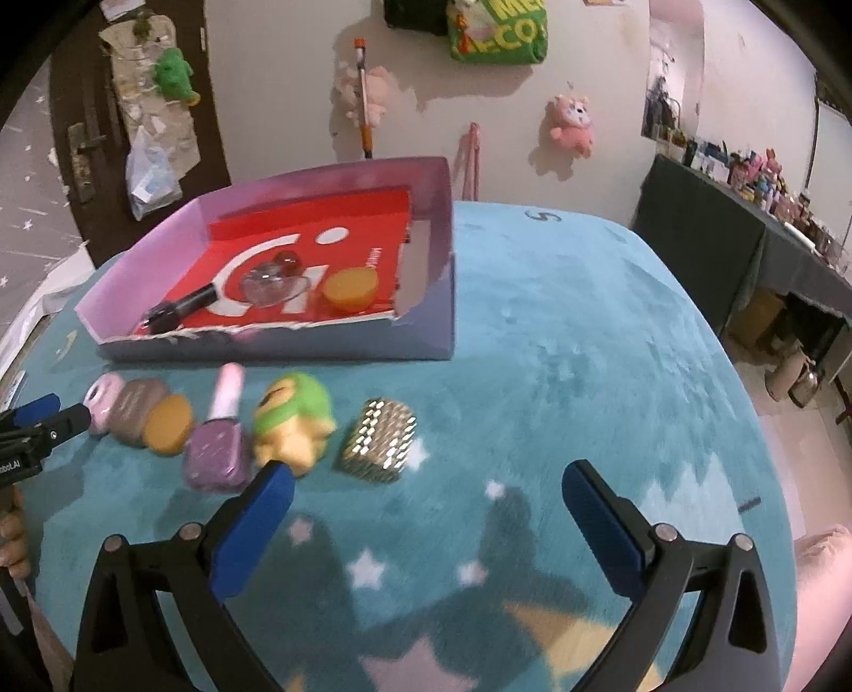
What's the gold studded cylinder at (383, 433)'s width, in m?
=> 0.025 m
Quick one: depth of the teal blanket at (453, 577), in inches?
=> 4.3 in
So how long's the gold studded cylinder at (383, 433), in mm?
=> 36 mm
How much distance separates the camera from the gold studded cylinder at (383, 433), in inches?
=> 5.1 in
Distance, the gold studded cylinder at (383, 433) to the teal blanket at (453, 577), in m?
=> 0.066 m
